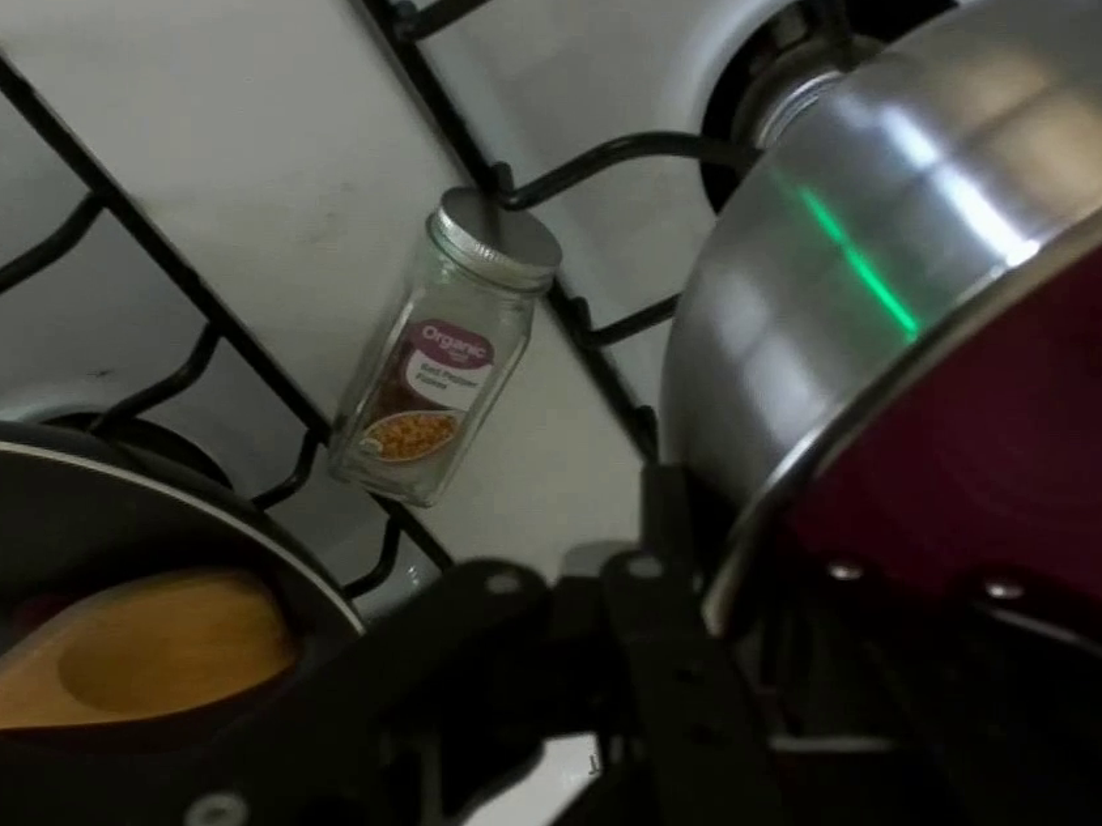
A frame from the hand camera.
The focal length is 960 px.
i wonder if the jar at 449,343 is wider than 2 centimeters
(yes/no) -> Yes
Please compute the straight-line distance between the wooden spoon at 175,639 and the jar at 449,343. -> Approx. 17.7 centimeters
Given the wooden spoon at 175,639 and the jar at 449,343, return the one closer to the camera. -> The jar
